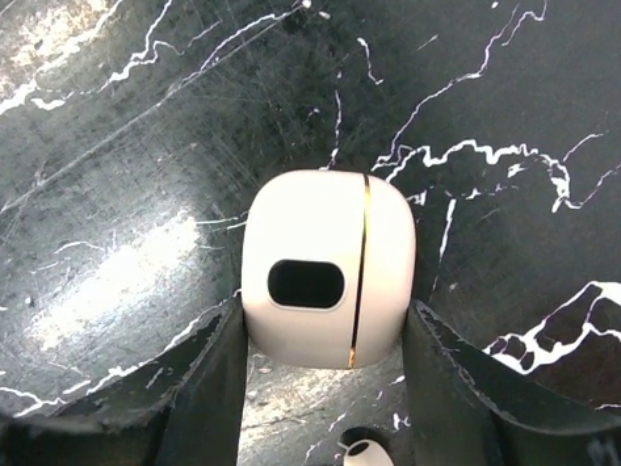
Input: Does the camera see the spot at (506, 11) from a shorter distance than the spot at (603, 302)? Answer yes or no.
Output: Yes
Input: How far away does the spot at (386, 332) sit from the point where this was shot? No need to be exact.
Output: 5 inches
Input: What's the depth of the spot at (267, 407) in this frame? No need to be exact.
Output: 6 inches
